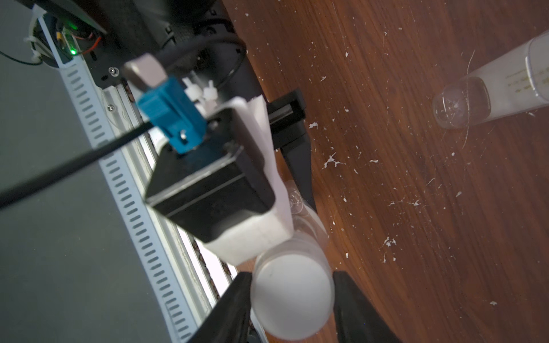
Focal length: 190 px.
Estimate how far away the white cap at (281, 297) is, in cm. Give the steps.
Physical size ≈ 3.8 cm
Edge pixels: (256, 315), (328, 266)
Size in pixels = √((328 - 256)² + (315 - 266)²) = 87 px
Distance = focal length · physical size / size in pixels = 190 · 3.8 / 87 = 8.3 cm
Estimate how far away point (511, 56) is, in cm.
20.0
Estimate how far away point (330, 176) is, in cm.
30.2
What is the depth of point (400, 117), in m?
0.307
